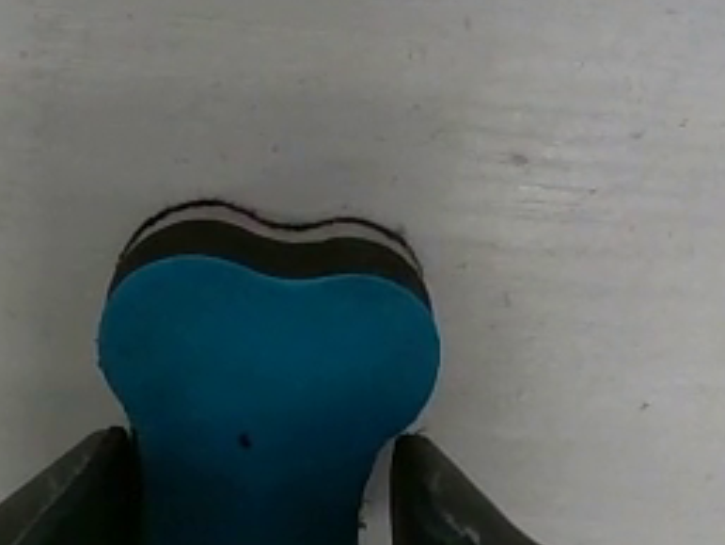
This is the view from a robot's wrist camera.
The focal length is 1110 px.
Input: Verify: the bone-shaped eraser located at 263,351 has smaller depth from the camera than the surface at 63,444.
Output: Yes.
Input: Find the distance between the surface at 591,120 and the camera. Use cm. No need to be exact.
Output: 14
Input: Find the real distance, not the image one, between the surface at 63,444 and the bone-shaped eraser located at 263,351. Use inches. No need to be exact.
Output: 2
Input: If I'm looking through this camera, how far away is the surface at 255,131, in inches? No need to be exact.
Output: 5
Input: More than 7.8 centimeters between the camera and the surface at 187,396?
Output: Yes.
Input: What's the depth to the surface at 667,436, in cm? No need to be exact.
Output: 16
